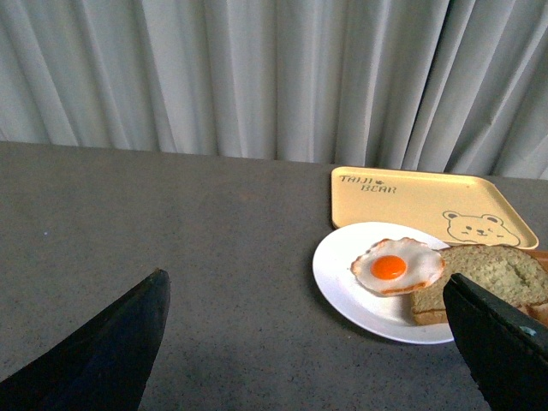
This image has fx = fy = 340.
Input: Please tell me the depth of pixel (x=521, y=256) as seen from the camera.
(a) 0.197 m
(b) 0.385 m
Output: (b)
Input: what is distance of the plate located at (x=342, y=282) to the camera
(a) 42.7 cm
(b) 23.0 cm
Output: (a)
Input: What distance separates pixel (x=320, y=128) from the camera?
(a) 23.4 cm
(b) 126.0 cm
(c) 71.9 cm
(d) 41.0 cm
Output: (c)
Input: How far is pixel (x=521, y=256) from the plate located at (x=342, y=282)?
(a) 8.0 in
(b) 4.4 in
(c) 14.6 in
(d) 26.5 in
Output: (a)
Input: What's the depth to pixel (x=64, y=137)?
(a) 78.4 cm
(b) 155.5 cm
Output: (a)
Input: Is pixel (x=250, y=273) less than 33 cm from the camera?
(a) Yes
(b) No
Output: (b)
